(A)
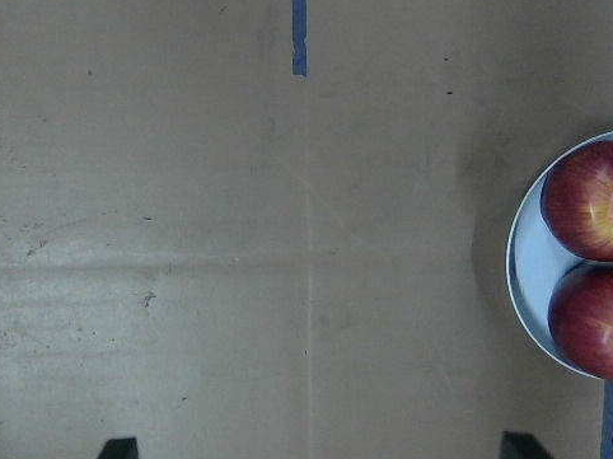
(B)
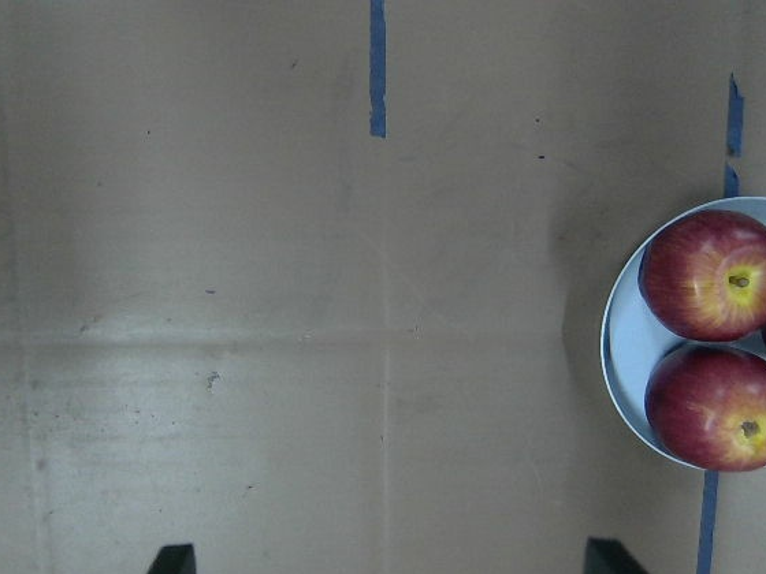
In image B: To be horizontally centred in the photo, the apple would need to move left.
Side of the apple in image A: right.
